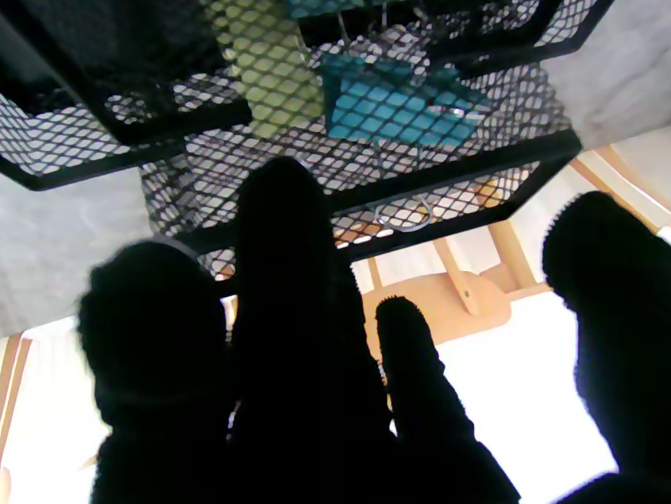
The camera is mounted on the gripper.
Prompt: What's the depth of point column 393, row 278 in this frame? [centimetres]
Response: Roughly 33.7 cm.

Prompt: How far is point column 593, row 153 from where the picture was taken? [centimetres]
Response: Roughly 36.3 cm.

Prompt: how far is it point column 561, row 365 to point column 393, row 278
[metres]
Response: Roughly 0.134 m.

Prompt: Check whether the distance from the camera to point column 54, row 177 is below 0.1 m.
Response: No.

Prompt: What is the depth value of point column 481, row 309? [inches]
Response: Roughly 12.0 in.

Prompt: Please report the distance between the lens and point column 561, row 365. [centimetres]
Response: Roughly 27.6 cm.

